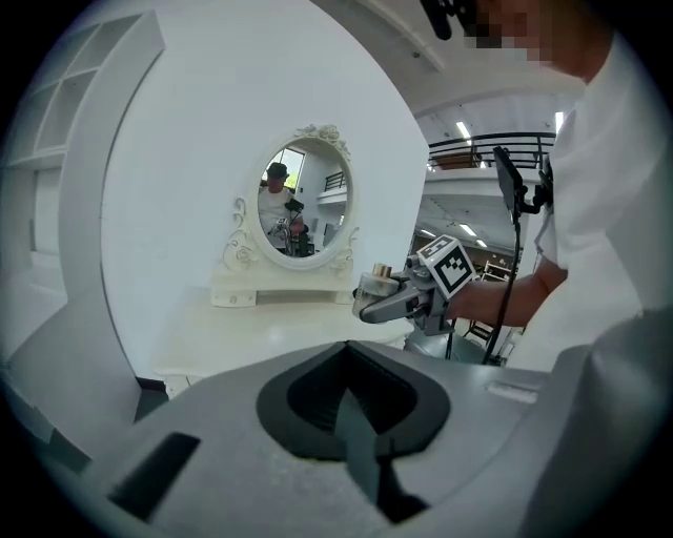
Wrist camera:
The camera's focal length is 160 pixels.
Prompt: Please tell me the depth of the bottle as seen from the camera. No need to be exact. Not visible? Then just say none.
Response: ~246mm

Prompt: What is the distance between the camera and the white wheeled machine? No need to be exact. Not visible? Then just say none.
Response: none

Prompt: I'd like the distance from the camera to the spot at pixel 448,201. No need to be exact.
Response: ~3580mm

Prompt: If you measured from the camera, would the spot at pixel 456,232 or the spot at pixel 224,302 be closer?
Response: the spot at pixel 224,302

